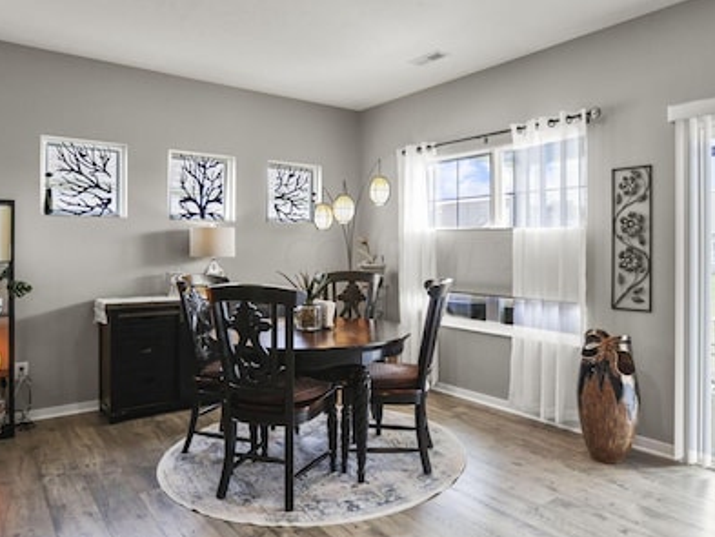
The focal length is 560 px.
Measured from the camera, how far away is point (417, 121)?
5.34 metres

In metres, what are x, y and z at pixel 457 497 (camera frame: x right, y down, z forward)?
(0.52, 1.18, 2.90)

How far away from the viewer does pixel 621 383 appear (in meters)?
3.24

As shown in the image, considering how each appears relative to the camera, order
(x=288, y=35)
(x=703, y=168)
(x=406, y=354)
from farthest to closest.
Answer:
(x=406, y=354) > (x=288, y=35) > (x=703, y=168)

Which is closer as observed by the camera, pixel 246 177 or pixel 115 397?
pixel 115 397

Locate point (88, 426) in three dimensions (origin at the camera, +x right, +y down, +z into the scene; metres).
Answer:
(-1.91, 1.13, 4.22)

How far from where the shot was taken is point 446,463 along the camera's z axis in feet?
11.0

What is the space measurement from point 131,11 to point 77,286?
6.99 feet

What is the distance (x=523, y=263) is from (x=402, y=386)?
1.57 metres

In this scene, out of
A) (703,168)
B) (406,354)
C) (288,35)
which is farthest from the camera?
(406,354)

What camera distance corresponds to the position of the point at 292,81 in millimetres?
5055

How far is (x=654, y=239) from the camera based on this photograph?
3.42 metres

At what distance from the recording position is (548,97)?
4091 mm

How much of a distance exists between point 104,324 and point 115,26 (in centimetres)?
215

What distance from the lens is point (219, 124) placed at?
17.1 feet

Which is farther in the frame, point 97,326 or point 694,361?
point 97,326

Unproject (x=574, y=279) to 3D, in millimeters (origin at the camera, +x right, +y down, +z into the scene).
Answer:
(1536, 75, 3869)

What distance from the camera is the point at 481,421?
417cm

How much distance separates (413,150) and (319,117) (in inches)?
47.3

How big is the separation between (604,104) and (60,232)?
4125 mm

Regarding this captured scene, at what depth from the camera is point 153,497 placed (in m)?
2.98

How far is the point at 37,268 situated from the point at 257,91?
244cm

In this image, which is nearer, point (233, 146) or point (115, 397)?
point (115, 397)
